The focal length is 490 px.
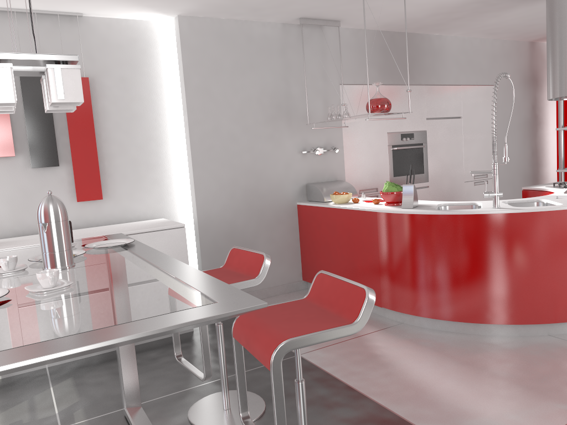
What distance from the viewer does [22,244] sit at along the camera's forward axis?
3.35 m

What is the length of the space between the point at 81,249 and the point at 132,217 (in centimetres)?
216

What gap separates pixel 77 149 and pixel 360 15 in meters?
2.81

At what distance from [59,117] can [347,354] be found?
2896 millimetres

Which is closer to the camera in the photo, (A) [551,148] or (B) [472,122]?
(B) [472,122]

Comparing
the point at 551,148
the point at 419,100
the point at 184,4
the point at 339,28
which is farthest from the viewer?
the point at 551,148

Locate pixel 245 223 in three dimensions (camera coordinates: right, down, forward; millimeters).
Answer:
(-355, 106, 4602)

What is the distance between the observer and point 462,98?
5923 mm

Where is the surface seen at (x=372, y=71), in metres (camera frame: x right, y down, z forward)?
(0.95, -1.50, 5.23)

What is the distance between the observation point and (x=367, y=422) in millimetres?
2444

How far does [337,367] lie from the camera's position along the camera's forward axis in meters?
3.10

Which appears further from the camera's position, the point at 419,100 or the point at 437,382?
the point at 419,100

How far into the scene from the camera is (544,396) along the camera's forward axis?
8.41ft

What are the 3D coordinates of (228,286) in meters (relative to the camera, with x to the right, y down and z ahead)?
(-0.15, 0.20, 1.36)

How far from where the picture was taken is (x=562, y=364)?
291 centimetres

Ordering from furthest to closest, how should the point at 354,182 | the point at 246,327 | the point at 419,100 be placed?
the point at 419,100 → the point at 354,182 → the point at 246,327

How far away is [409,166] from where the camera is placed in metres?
5.57

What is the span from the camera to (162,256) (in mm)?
1878

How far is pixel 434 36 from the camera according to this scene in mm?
5634

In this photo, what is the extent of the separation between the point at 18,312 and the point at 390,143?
466 cm

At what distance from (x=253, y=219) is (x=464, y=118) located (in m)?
3.07

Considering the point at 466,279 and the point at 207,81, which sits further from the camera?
the point at 207,81

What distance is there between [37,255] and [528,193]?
4.24 meters
